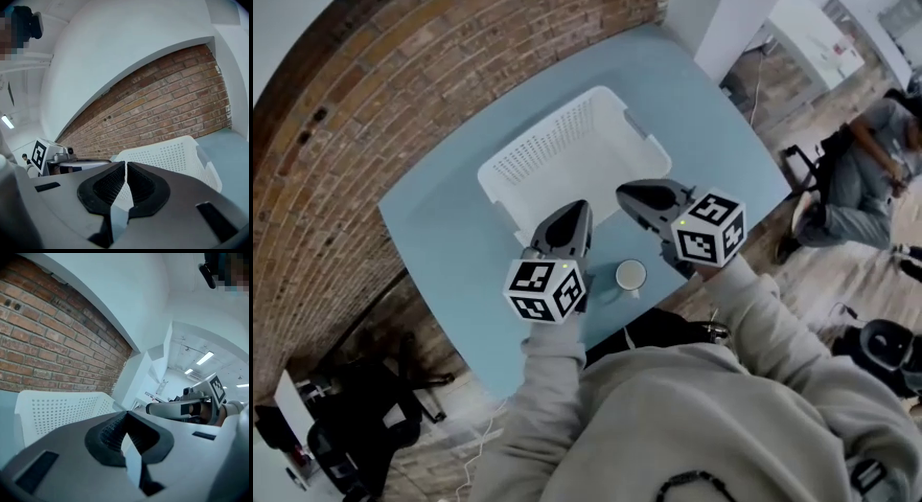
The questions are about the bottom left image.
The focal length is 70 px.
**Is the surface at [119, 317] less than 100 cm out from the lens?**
yes

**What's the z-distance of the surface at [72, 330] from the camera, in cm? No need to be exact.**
I'd estimate 35 cm.

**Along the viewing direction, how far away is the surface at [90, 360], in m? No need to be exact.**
Looks like 0.56 m.

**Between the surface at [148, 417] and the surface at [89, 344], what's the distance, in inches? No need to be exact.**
Estimated: 23 in.

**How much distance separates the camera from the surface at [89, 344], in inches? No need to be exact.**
Maybe 19 in.

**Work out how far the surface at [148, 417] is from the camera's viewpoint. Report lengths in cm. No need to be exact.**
8 cm from the camera.

